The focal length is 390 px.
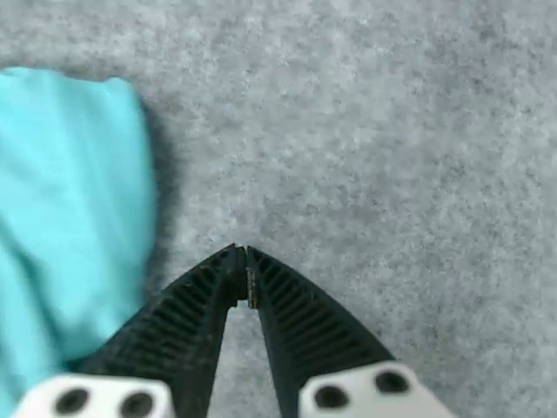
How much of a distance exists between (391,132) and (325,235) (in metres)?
0.046

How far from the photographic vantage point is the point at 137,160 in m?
0.125

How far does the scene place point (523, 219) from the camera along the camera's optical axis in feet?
0.531

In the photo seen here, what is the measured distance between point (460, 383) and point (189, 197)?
13.3 cm

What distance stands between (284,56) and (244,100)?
0.069 ft

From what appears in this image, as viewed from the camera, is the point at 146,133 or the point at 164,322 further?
the point at 146,133

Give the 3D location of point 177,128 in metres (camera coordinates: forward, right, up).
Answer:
(0.134, -0.032, 0.025)

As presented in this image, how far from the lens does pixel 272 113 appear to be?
14.0 centimetres

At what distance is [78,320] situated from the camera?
122mm

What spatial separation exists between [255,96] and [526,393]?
16.8 centimetres

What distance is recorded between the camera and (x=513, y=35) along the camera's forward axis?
0.502 feet

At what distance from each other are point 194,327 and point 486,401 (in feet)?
0.460

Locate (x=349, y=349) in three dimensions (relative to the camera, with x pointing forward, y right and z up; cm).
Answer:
(8.8, 1.7, -3.3)

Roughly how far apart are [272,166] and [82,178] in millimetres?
61

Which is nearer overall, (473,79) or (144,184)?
(144,184)

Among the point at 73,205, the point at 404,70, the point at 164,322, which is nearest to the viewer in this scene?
the point at 164,322

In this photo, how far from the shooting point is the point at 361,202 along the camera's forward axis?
5.84 inches

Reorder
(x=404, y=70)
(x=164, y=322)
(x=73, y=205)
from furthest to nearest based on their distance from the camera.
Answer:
(x=404, y=70), (x=73, y=205), (x=164, y=322)

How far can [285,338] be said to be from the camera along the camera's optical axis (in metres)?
0.092

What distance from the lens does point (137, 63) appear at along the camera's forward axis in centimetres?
13.0

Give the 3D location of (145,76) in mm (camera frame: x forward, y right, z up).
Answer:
(131, -42, 42)

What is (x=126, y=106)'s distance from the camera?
0.403 feet

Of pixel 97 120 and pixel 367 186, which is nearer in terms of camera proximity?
pixel 97 120
